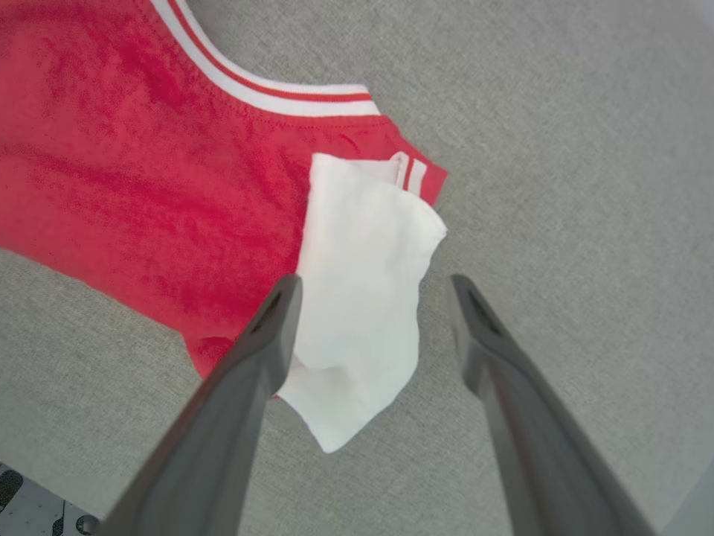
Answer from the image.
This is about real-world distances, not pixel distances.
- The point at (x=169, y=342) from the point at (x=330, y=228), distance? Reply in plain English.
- Around 10.1 centimetres.
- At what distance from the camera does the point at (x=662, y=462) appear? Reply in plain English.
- Estimated at 24.7 centimetres.
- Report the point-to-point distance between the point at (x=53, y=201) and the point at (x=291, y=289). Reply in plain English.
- ~12.4 centimetres
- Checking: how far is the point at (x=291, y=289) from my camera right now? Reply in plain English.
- Approximately 9.9 centimetres.
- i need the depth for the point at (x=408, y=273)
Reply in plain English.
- 16.3 centimetres or so.
